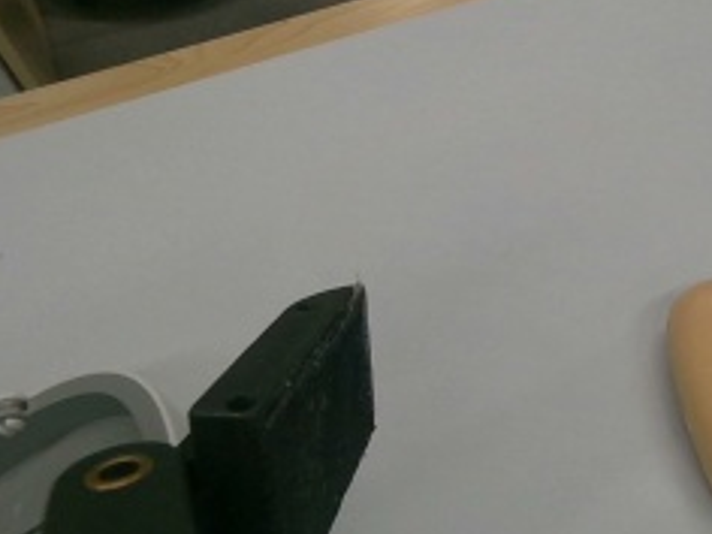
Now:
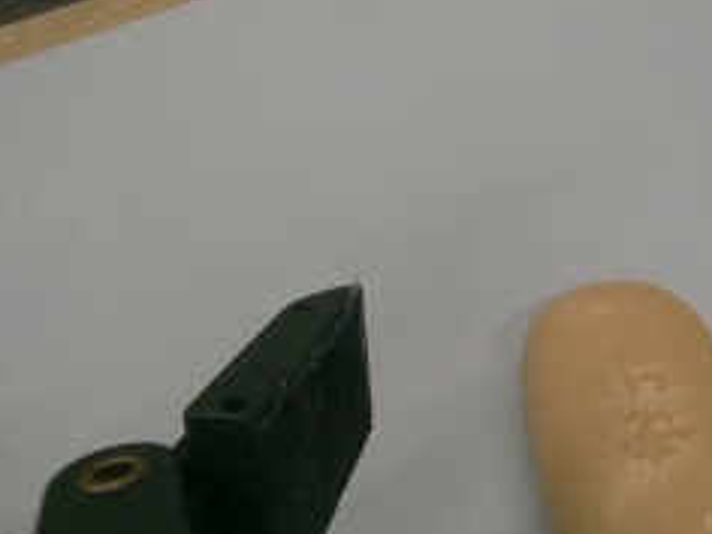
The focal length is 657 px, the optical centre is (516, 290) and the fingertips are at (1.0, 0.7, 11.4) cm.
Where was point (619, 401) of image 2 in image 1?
out of view
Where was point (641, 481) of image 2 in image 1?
out of view
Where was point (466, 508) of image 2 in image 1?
[621, 444]
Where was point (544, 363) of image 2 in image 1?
[690, 334]
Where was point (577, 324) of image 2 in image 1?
out of view
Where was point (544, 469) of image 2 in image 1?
[693, 413]
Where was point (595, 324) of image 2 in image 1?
out of view
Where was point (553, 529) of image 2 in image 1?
[701, 459]
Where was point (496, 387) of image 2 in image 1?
[639, 357]
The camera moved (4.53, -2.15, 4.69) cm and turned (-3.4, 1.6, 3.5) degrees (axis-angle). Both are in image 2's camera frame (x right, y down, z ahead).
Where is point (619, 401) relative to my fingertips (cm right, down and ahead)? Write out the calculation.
Match in image 1: out of view, so can't triangulate
Estimated depth ~ 16.3 cm
Right of the camera = (x - centre x) * depth / focal length = (619 - 516) * 16.3 / 657 = 2.6 cm
Down from the camera = (y - centre y) * depth / focal length = (401 - 290) * 16.3 / 657 = 2.8 cm
From the fingertips = (right, down, depth) - fingertips = (2.6, 2.8, 16.3) - (1.0, 0.7, 11.4) = (1.6, 2.1, 4.9) cm
Is that point where the fingertips would close? no
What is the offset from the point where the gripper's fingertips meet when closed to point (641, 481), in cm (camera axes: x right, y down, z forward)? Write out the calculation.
Match in image 1: out of view, so can't triangulate
Estimated depth ~ 15.2 cm
Right of the camera = (x - centre x) * depth / focal length = (641 - 516) * 15.2 / 657 = 2.9 cm
Down from the camera = (y - centre y) * depth / focal length = (481 - 290) * 15.2 / 657 = 4.4 cm
From the fingertips = (right, down, depth) - fingertips = (2.9, 4.4, 15.2) - (1.0, 0.7, 11.4) = (1.9, 3.7, 3.8) cm
Is that point where the fingertips would close? no
